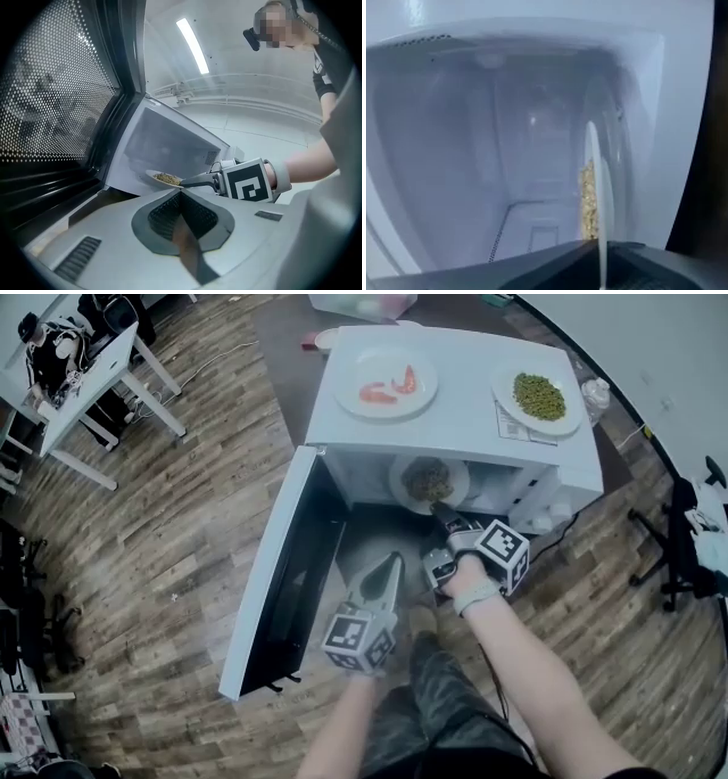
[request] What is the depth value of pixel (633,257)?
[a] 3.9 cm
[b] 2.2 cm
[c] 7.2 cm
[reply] [c] 7.2 cm
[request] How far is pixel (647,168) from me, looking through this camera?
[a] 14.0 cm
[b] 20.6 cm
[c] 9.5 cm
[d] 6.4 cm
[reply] [c] 9.5 cm
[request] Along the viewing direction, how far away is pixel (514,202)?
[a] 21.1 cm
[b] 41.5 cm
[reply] [b] 41.5 cm
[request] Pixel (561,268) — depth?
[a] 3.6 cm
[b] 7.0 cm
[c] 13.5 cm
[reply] [b] 7.0 cm
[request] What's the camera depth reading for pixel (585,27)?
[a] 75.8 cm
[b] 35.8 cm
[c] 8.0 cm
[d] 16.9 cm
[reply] [c] 8.0 cm
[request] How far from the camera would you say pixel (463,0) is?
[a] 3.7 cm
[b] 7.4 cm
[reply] [b] 7.4 cm
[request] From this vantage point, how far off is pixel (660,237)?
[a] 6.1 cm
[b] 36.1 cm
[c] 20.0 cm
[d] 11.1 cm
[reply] [d] 11.1 cm
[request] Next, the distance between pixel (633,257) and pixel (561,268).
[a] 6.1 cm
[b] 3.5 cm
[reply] [b] 3.5 cm
